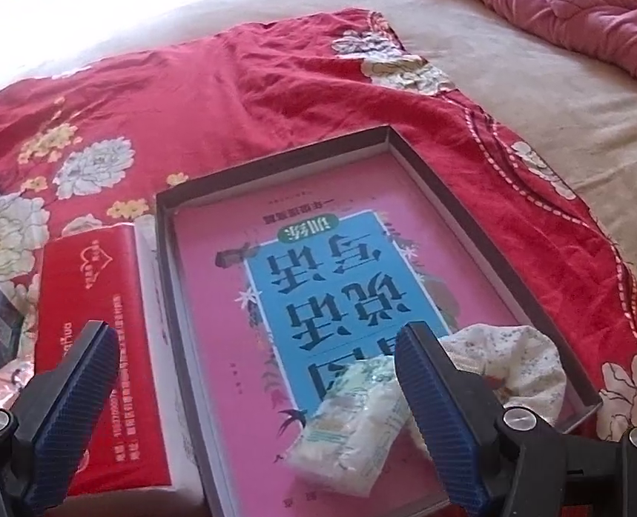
Judging by eye, the flat tray at (426, 172) is 37.2 centimetres from the camera.
The direct distance between the frilly white scrunchie at (514, 367) and the small tissue pack at (356, 429) works out to 10.8 centimetres.
Seen from the camera, the frilly white scrunchie at (514, 367) lies at a depth of 25.8 centimetres.
Of point (540, 289) and the small tissue pack at (356, 429), the camera is farther from point (540, 289).
Of the pair point (595, 125) and point (445, 306), the one farther out is point (595, 125).
The range from the camera to point (449, 268) is 33.7 centimetres.
The depth of point (586, 341) is 27.7 centimetres.
Looking through the camera, point (334, 172) is about 41.0 centimetres away.
